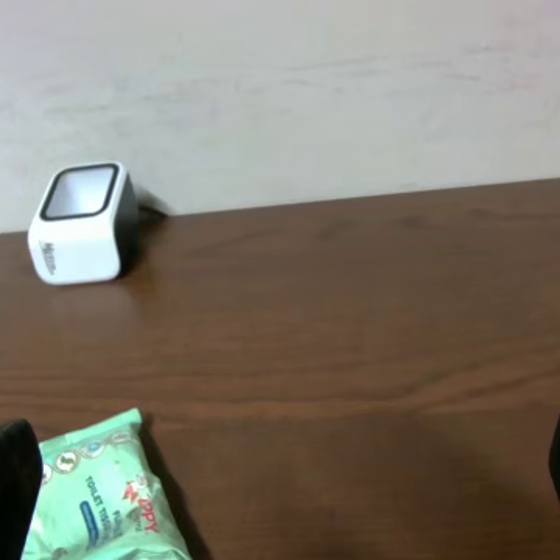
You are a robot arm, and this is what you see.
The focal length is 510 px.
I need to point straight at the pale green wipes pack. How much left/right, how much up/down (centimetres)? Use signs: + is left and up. [9.0, -13.6]
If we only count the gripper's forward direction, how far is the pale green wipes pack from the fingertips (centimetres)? 9.9
